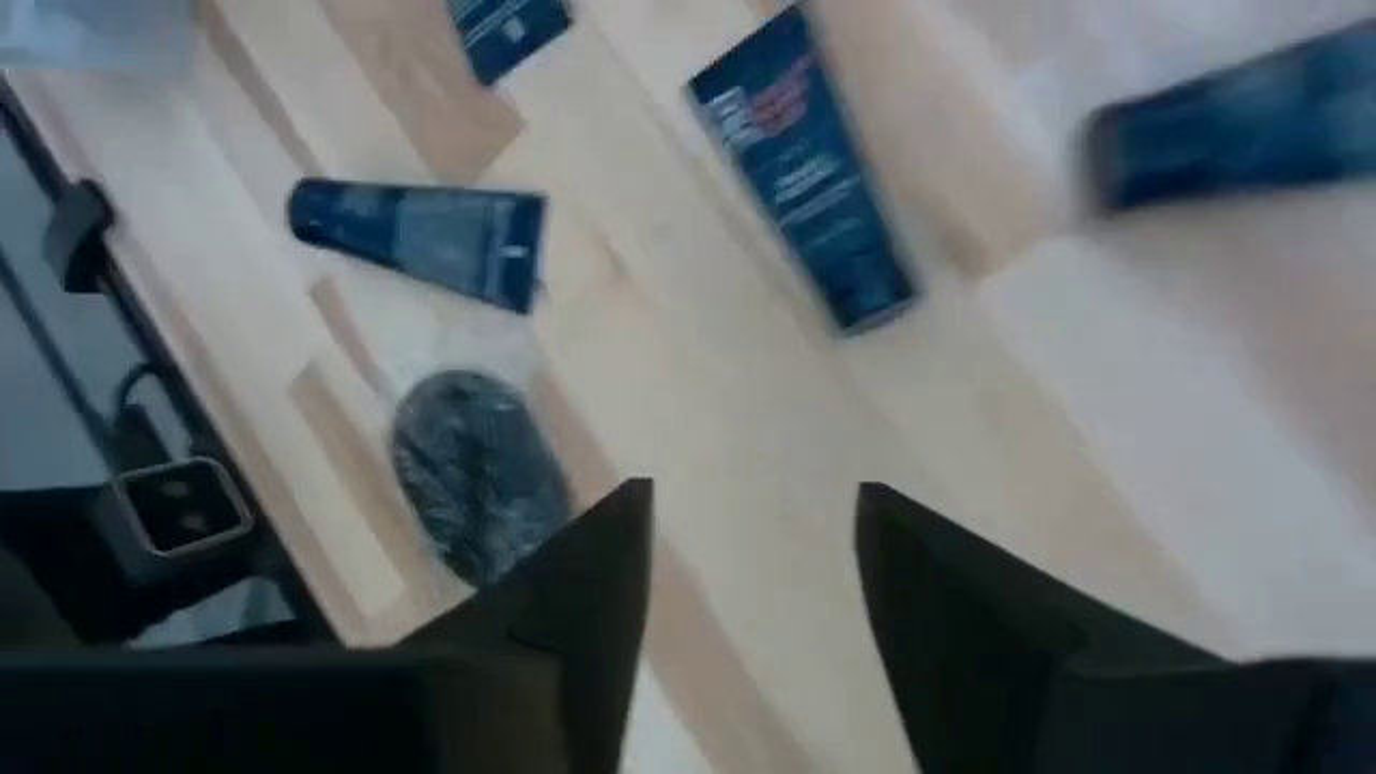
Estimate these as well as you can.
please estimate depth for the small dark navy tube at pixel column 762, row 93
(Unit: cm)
22.1 centimeters.
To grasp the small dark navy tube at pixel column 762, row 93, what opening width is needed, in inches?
1.3 inches.
